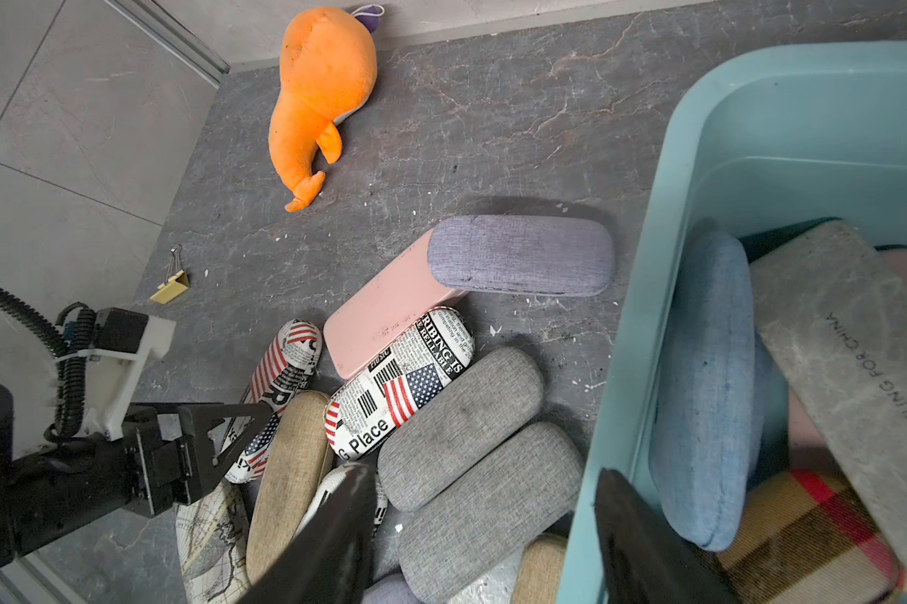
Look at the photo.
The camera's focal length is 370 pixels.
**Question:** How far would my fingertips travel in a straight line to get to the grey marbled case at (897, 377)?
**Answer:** Roughly 20.6 cm

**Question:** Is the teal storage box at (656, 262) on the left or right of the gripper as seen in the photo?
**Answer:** Right

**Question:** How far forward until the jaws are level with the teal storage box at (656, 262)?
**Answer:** Roughly 7.1 cm

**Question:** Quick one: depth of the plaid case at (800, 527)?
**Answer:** Roughly 18.6 cm

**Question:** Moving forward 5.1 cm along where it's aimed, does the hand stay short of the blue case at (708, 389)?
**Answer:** Yes

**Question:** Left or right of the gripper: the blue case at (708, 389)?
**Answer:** Right

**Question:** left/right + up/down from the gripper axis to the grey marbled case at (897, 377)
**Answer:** Right by 19.0 cm and down by 3.0 cm

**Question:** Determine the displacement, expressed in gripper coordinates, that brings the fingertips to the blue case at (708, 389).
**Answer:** Right by 10.9 cm, down by 4.4 cm and forward by 8.0 cm

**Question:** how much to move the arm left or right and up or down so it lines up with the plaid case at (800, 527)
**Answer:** Right by 15.5 cm and down by 10.2 cm

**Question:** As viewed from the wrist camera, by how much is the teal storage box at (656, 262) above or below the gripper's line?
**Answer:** Up by 2.5 cm

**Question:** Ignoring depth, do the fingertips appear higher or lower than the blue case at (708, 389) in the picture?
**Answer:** Lower

